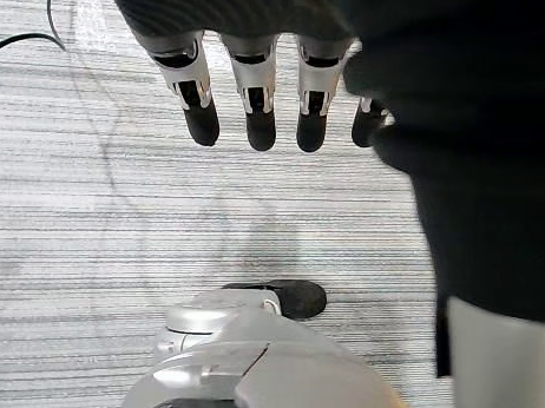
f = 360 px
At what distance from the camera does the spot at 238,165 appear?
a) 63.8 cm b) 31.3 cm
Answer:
a
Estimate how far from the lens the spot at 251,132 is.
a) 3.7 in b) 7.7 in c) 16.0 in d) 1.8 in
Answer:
b
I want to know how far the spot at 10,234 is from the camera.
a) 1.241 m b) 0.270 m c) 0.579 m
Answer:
c
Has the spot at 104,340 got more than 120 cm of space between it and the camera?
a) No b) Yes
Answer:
a
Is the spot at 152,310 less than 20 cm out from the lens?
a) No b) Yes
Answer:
a
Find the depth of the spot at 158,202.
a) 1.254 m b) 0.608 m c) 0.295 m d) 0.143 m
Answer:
b
